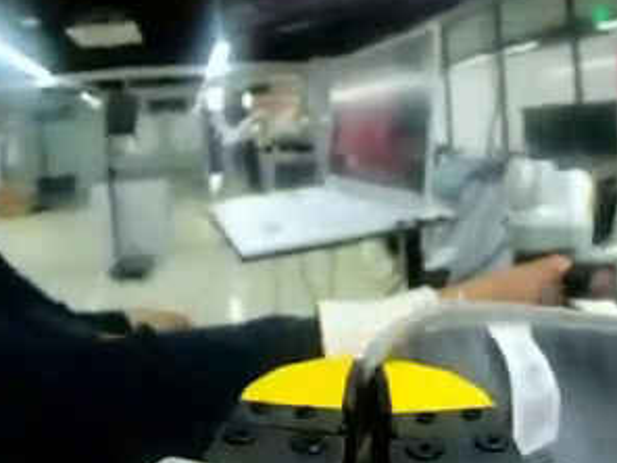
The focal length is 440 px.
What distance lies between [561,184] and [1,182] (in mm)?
5970

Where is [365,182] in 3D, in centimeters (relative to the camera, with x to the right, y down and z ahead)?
(8.9, -7.5, 68.0)

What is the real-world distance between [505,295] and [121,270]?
3610 mm

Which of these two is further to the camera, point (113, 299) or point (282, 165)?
point (282, 165)

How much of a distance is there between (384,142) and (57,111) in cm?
545.1

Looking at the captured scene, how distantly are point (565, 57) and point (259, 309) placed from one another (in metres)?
3.24

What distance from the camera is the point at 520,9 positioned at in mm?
3524

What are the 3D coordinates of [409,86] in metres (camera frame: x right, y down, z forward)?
(0.136, -0.195, 0.564)

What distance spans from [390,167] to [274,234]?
19.7cm

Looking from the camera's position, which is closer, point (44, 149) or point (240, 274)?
point (240, 274)

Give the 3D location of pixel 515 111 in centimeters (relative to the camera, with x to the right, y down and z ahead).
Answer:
(202.0, -112.8, 386.3)

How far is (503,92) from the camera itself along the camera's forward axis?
3986mm

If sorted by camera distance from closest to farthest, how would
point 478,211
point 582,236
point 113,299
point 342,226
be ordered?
point 582,236
point 342,226
point 478,211
point 113,299

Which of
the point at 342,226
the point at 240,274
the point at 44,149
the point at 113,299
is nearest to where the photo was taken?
the point at 342,226

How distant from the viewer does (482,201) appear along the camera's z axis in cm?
211.1

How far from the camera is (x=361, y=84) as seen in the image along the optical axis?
0.70 m

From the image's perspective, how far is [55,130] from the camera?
15.723 feet

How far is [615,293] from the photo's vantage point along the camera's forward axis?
26.7 cm

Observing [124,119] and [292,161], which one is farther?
[292,161]

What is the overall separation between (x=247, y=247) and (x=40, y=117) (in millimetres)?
5526

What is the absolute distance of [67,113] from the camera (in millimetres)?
4830

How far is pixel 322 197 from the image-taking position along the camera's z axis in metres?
0.76

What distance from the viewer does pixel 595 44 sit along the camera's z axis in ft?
9.32
